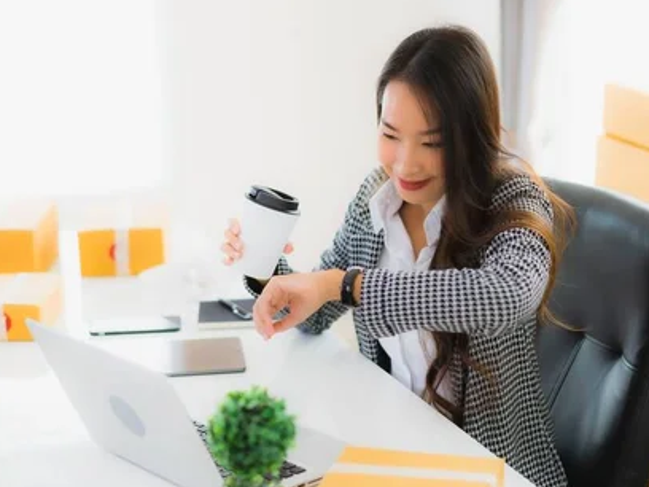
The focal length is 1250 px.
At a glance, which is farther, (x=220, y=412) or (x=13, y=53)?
(x=13, y=53)

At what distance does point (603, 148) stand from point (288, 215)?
1120mm

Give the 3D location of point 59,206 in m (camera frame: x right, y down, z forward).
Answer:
(-0.67, -0.10, 3.17)

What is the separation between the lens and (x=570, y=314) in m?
1.76

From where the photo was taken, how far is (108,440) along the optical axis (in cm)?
151

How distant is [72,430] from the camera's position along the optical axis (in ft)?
5.35

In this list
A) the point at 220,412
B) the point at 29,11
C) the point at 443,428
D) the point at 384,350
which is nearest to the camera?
the point at 220,412

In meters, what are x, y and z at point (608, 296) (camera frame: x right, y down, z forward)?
(0.38, 0.07, 1.68)

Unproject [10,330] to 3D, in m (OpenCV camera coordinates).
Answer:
(-0.52, 0.14, 2.04)

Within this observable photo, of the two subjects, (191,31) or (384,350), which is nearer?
(384,350)

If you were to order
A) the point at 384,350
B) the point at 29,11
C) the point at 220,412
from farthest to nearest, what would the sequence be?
the point at 29,11 > the point at 384,350 > the point at 220,412

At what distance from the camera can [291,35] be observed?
10.6ft

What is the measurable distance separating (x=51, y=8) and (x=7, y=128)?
0.32m

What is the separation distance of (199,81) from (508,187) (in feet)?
5.31

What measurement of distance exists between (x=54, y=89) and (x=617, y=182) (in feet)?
4.71

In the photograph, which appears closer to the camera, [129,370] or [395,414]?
[129,370]

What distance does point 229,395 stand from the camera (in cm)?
120

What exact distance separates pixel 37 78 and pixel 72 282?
928 mm

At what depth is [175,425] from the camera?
4.30 ft

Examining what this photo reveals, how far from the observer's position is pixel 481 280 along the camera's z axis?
1590 millimetres

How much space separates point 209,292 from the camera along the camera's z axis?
228cm

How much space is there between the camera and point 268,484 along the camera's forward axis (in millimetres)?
1296

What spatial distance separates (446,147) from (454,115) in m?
0.05
